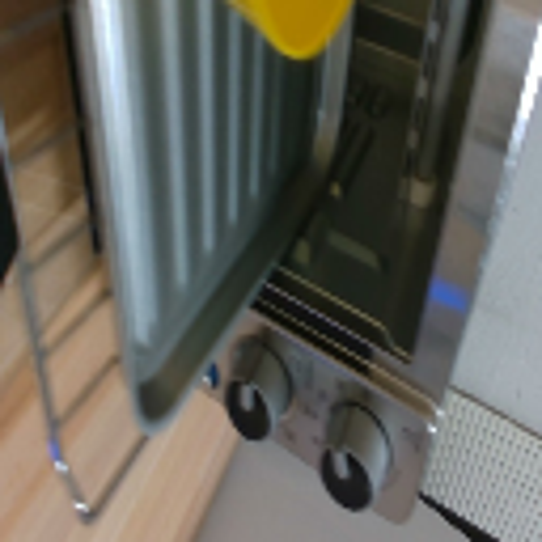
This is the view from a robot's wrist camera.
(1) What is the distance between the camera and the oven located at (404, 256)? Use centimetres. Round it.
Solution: 31cm
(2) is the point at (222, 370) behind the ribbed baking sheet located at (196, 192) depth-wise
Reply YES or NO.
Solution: YES
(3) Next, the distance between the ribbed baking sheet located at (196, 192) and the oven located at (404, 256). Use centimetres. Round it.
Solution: 14cm
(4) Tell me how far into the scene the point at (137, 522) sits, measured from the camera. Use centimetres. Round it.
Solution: 48cm
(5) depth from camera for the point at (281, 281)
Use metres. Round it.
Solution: 0.29m
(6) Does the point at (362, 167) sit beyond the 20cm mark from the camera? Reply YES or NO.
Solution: YES
